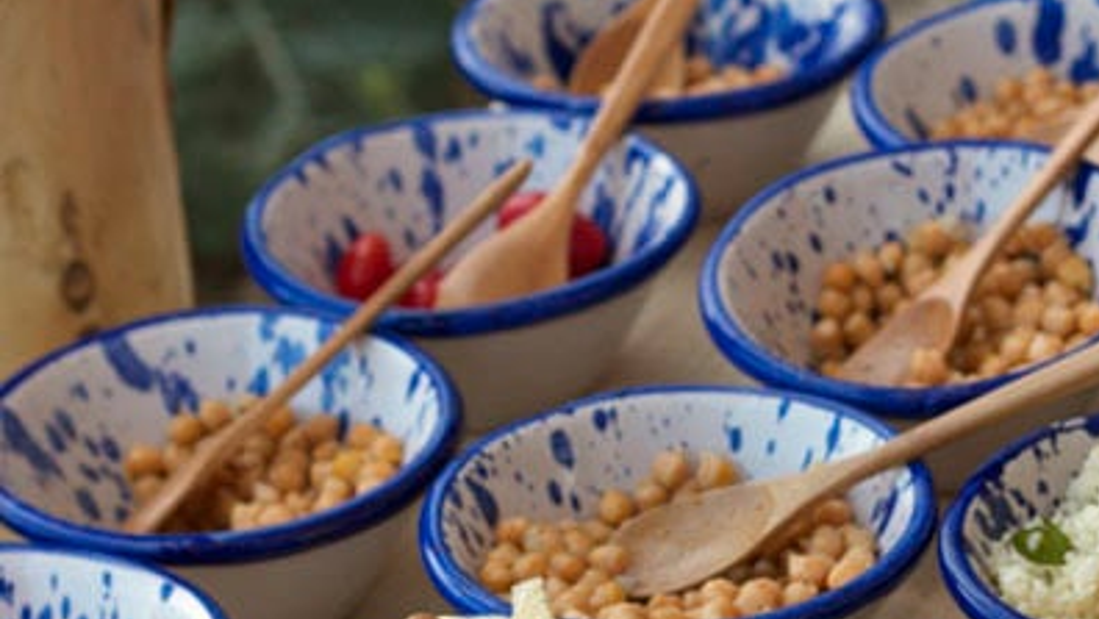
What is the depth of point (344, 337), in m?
1.512
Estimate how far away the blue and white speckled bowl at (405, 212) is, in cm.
162.5
